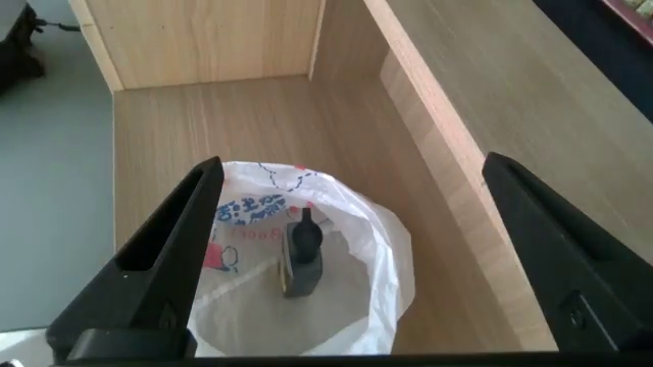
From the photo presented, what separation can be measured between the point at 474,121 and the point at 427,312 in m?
0.296

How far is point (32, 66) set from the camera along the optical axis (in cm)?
128.7

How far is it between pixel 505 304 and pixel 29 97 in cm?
169.7

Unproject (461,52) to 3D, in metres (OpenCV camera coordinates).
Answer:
(0.120, -0.116, 0.294)

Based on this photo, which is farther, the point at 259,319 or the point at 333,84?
the point at 333,84

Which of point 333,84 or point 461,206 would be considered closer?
point 461,206

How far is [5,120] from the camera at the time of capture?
46.99 inches

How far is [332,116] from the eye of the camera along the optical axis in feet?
1.935

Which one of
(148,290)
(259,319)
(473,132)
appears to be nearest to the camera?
(148,290)

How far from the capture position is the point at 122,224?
1.411ft

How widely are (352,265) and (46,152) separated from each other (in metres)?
1.263

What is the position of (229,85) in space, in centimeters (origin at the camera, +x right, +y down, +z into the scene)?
(-17.3, -17.2, 58.4)

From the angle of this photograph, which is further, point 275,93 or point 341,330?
point 275,93

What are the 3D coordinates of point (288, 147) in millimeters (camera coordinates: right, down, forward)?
(-63, -57, 540)

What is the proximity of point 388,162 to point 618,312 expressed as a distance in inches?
19.82

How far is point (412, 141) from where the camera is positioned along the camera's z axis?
1.949 ft

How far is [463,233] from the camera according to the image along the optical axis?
1.670ft

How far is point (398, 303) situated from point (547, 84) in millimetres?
248

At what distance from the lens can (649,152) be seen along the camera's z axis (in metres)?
0.276

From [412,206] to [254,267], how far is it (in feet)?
0.853

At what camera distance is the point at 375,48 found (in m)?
0.605

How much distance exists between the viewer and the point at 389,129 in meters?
0.600

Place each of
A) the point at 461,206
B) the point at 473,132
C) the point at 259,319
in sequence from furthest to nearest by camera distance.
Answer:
the point at 461,206 → the point at 259,319 → the point at 473,132
